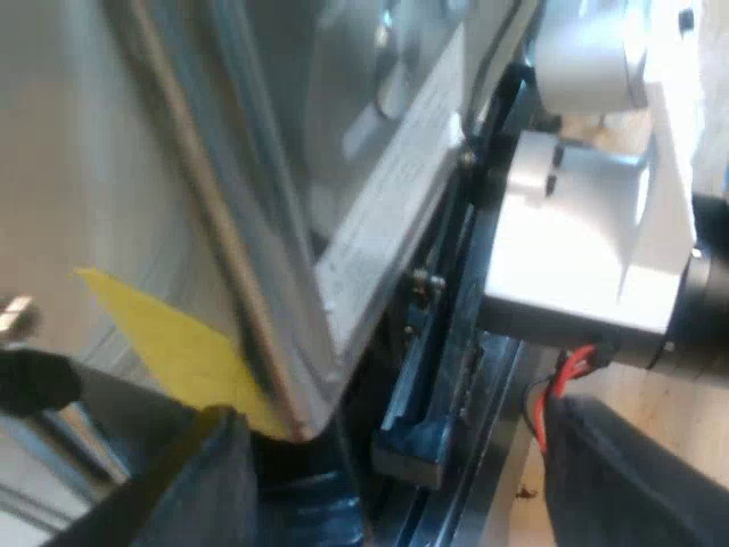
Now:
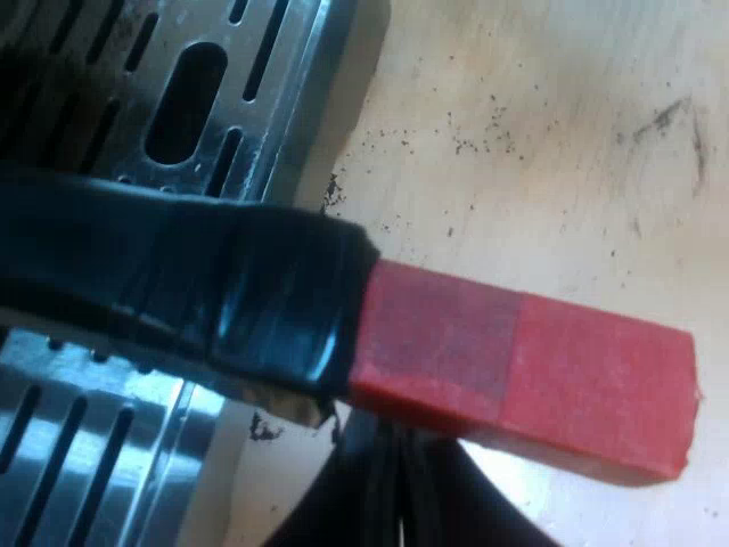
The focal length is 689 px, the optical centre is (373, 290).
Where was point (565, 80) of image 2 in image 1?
out of view
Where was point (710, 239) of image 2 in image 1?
out of view
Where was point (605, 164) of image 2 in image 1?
out of view
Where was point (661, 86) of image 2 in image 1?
out of view
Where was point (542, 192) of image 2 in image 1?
out of view
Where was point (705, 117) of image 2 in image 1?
out of view
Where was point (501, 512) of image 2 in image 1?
on the gripper
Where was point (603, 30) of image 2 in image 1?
out of view
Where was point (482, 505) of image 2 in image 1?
on the gripper
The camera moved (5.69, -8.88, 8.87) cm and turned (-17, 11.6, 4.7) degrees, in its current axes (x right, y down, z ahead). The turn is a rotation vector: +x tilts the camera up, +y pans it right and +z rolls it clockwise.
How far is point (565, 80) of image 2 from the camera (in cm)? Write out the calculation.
Match in image 1: out of view, so can't triangulate
Estimated depth ≈ 35.6 cm
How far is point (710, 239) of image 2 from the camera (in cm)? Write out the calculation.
Match in image 1: out of view, so can't triangulate
Estimated depth ≈ 32.5 cm
